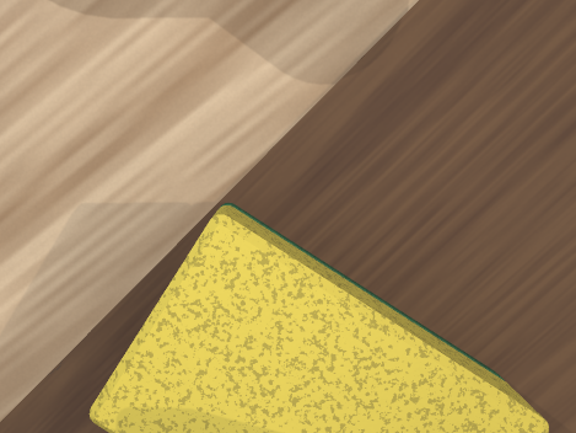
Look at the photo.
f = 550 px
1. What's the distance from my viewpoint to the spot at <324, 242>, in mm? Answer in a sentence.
The depth of the spot at <324, 242> is 147 millimetres.
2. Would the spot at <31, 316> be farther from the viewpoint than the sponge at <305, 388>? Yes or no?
Yes
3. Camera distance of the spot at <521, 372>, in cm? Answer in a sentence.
Looking through the camera, the spot at <521, 372> is about 15.4 centimetres away.
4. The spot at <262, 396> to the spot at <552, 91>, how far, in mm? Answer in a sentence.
The Euclidean distance from the spot at <262, 396> to the spot at <552, 91> measures 103 millimetres.
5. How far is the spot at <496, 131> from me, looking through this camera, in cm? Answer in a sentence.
The depth of the spot at <496, 131> is 14.5 centimetres.
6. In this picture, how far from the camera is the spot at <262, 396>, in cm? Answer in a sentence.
The spot at <262, 396> appears at a camera distance of 12.1 centimetres.
